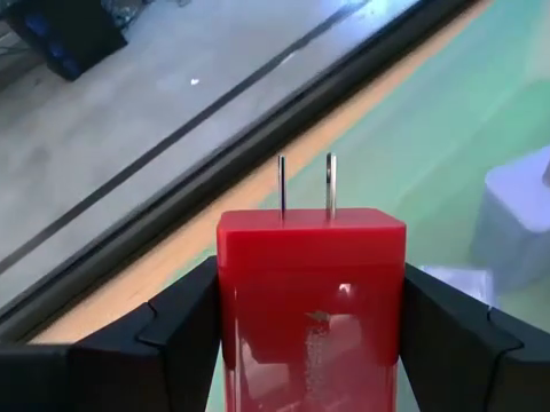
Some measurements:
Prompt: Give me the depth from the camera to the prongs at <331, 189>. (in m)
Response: 0.100 m.

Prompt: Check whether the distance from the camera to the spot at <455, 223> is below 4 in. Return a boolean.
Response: False

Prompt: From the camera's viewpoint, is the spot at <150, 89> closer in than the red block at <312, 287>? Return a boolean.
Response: False

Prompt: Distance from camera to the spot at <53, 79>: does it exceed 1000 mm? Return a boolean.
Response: True

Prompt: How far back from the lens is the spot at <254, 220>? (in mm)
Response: 95 mm.

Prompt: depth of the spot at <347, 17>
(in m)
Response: 1.793 m.

